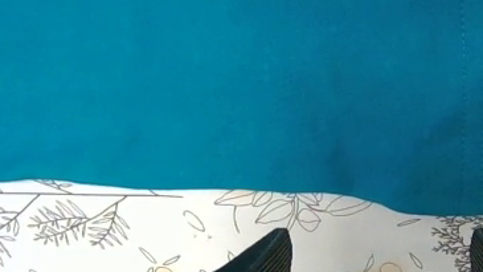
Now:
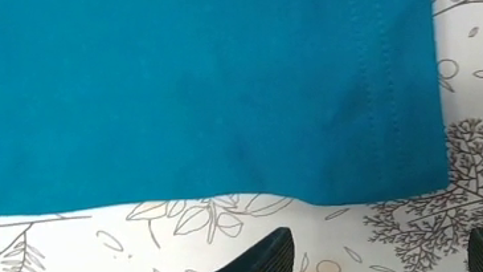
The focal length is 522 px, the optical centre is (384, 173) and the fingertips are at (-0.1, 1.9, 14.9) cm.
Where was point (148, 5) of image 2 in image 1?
[281, 20]
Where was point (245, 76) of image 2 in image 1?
[354, 91]
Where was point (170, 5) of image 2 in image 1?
[300, 22]
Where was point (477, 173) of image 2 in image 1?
out of view
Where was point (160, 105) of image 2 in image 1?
[271, 106]
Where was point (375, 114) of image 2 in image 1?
[466, 139]
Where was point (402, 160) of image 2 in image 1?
[482, 182]
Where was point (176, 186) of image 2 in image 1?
[270, 179]
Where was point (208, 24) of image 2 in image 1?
[331, 42]
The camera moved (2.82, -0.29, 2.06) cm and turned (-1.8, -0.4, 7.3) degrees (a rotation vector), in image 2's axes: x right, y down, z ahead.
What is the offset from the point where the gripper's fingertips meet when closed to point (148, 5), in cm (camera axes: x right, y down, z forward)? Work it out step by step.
Same point in image 1: (281, 20)
Lens distortion: small
Corrected for the turn = (281, 20) rotated by (1.8, 0.4, -7.3) degrees = (264, 17)
Disparity in x = 264 − 148 = 116 px
Pixels from centre = 264 − 384 = -120 px
Depth = (focal length × move right − pixels from centre × move ahead) / disparity = (522 × 2.82 − (-120) × 2.06) / 116 = (1472.04 − (-247.2)) / 116 = 1719.24 / 116 = 14.8 cm
Right of the camera = (x − centre x) × depth / focal length = (148 − 384) × 14.8 / 522 = -6.7 cm
Down from the camera = (y − centre y) × depth / focal length = (5 − 173) × 14.8 / 522 = -4.8 cm
From the fingertips = (right, down, depth) − fingertips = (-6.7, -4.8, 14.8) − (-0.1, 1.9, 14.9) = (-6.6, -6.7, -0.1) cm
Would the fingertips close on that exact spot? no
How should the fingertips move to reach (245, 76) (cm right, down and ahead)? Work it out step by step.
Same point in image 1: (354, 91)
Lens distortion: small
Corrected for the turn = (354, 91) rotated by (1.8, 0.4, -7.3) degrees = (346, 78)
Disparity in x = 346 − 245 = 101 px
Pixels from centre = 346 − 384 = -38 px
Depth = (focal length × move right − pixels from centre × move ahead) / disparity = (522 × 2.82 − (-38) × 2.06) / 101 = (1472.04 − (-78.28)) / 101 = 1550.32 / 101 = 15.3 cm
Right of the camera = (x − centre x) × depth / focal length = (245 − 384) × 15.3 / 522 = -4.1 cm
Down from the camera = (y − centre y) × depth / focal length = (76 − 173) × 15.3 / 522 = -2.8 cm
From the fingertips = (right, down, depth) − fingertips = (-4.1, -2.8, 15.3) − (-0.1, 1.9, 14.9) = (-4.0, -4.7, 0.4) cm
Would the fingertips close on that exact spot? no
